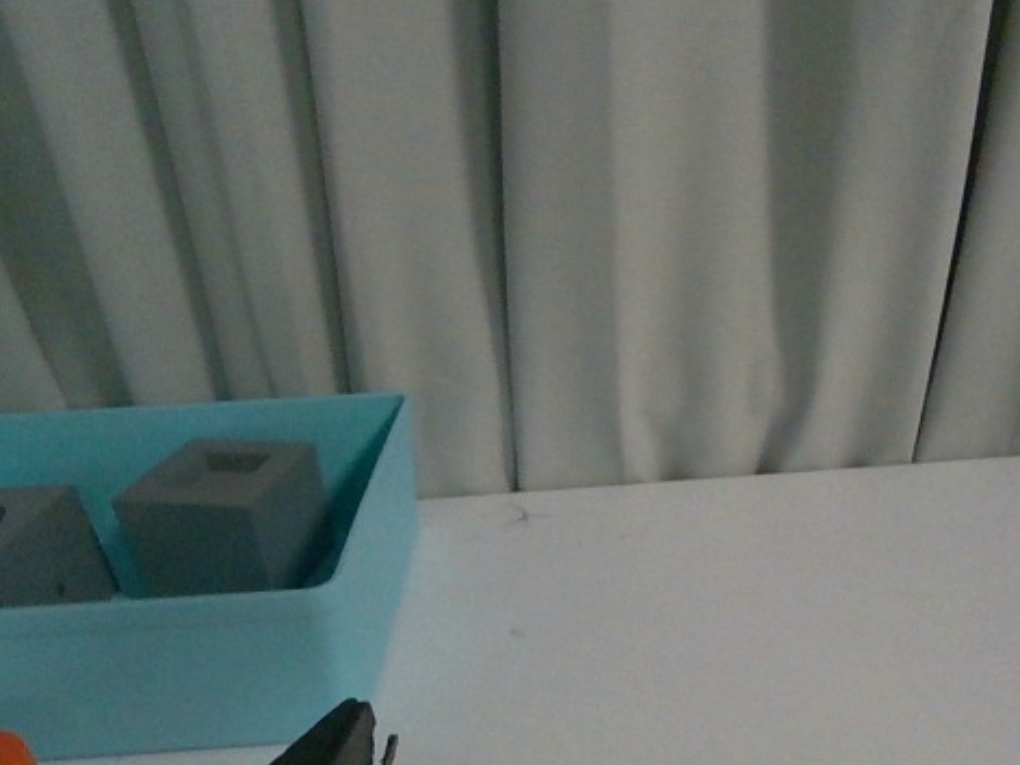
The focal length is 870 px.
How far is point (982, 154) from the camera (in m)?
0.576
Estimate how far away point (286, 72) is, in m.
0.512
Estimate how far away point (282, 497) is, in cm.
54.3
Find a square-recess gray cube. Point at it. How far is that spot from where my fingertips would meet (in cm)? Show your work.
Where the fingertips would meet: pixel (686, 707), depth ≈ 10.0 cm
Square-recess gray cube: pixel (230, 514), depth ≈ 50.8 cm
Ahead = object depth - fingertip depth = 50.8 - 10.0 = 40.8 cm
Right of the fingertips ≈ -23.7 cm
Down from the fingertips ≈ -2.2 cm
Distance = √(ahead² + right² + down²) = √(40.8² + (-23.7)² + (-2.2)²) = 47.2 cm
